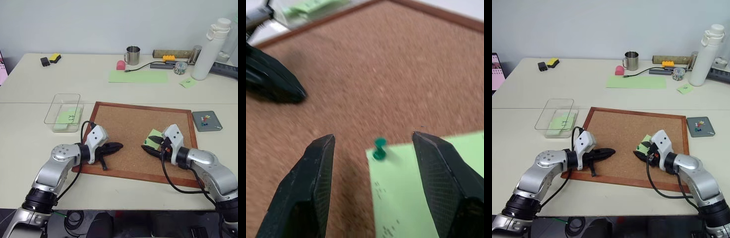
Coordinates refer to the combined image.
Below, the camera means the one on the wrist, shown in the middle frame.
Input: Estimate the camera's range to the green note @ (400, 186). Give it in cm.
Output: approx. 10 cm
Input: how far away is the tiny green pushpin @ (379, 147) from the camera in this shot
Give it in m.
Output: approx. 0.11 m
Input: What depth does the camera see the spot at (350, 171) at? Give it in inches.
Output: approx. 4 in
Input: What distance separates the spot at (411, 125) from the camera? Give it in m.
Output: approx. 0.13 m
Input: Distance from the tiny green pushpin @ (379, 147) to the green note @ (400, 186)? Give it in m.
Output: approx. 0.02 m
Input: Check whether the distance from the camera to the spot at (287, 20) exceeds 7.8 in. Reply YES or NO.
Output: YES
